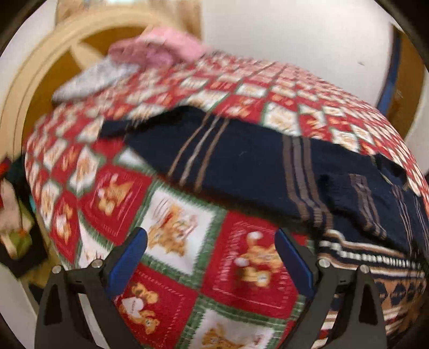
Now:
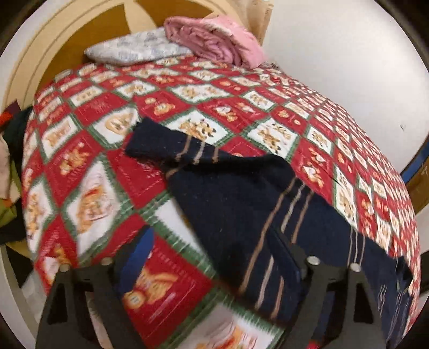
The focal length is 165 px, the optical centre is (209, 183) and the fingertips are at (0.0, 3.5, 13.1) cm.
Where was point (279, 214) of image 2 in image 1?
[197, 137]
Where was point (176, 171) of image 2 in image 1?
[126, 135]
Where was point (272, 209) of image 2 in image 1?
[190, 135]
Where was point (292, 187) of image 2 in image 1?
[207, 119]
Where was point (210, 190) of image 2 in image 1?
[147, 137]
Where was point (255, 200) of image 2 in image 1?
[177, 134]
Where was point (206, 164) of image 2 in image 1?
[141, 125]
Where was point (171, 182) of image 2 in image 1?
[127, 141]
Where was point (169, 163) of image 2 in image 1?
[123, 133]
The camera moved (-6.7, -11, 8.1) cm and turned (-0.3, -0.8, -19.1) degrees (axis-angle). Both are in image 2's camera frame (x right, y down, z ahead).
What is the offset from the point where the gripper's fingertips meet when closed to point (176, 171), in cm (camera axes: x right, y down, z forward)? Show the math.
In image 1: (126, 135)
Lens distortion: too large to triangulate
Depth by eye ≈ 16.8 cm
Right of the camera = (x − centre x) × depth / focal length = (176 − 209) × 16.8 / 165 = -3.4 cm
Down from the camera = (y − centre y) × depth / focal length = (171 − 183) × 16.8 / 165 = -1.2 cm
From the fingertips = (right, down, depth) − fingertips = (-3.4, -1.2, 16.8) − (0.0, 3.5, 13.1) = (-3.4, -4.7, 3.7) cm
Between the fingers? no
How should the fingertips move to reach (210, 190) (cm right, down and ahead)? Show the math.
In image 1: (147, 137)
Lens distortion: too large to triangulate
Depth by eye ≈ 16.3 cm
Right of the camera = (x − centre x) × depth / focal length = (210 − 209) × 16.3 / 165 = 0.1 cm
Down from the camera = (y − centre y) × depth / focal length = (190 − 183) × 16.3 / 165 = 0.7 cm
From the fingertips = (right, down, depth) − fingertips = (0.1, 0.7, 16.3) − (0.0, 3.5, 13.1) = (0.1, -2.8, 3.2) cm
Between the fingers? no
